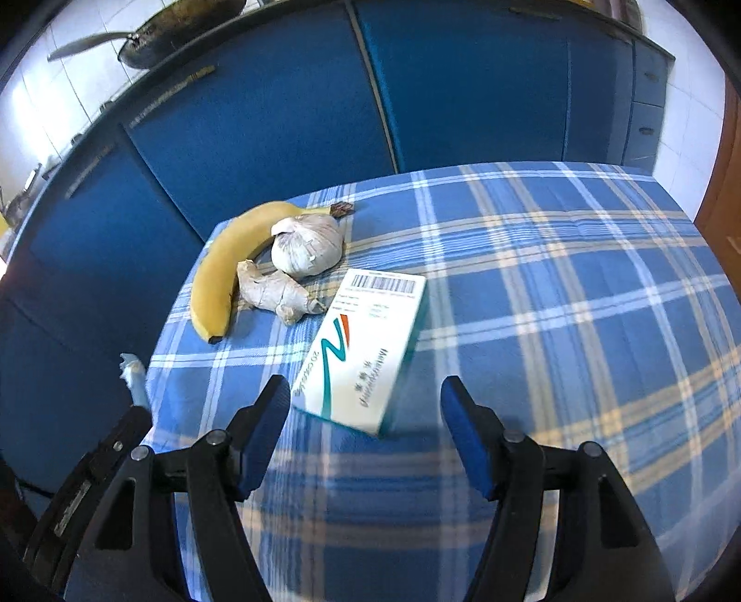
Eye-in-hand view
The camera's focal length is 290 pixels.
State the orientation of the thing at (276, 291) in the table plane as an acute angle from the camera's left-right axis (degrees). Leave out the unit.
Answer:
36
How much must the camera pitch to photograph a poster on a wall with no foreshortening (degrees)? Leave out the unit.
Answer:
51
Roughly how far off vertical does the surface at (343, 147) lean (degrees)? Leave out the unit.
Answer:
1
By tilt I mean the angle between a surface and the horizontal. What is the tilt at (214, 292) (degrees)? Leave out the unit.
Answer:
40
